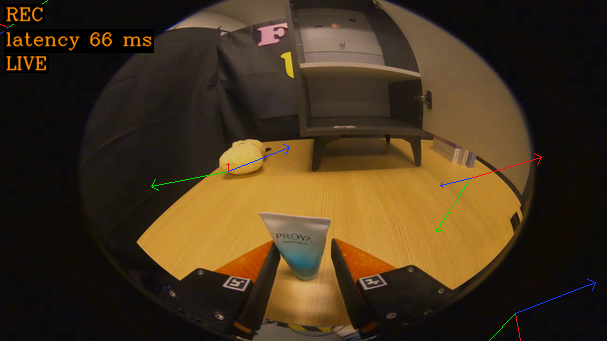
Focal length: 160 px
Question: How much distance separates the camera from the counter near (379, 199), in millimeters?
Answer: 292 millimeters

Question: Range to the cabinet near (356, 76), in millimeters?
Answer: 370 millimeters

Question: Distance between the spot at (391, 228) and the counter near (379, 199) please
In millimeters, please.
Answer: 87 millimeters

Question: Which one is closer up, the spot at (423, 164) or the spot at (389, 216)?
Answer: The spot at (389, 216)

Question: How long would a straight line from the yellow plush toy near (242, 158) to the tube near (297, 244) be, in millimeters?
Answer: 338 millimeters

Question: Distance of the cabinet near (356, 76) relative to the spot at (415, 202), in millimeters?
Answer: 442 millimeters

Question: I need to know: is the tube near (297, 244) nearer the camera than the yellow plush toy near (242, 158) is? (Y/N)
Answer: Y

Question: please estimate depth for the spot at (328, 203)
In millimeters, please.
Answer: 296 millimeters

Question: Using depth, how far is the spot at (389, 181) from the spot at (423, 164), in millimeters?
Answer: 203 millimeters

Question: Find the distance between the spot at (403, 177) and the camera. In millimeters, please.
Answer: 351 millimeters

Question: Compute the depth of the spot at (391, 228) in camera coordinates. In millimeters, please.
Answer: 220 millimeters

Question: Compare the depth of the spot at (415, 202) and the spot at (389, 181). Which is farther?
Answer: The spot at (389, 181)

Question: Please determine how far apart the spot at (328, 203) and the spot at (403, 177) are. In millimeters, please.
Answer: 223 millimeters

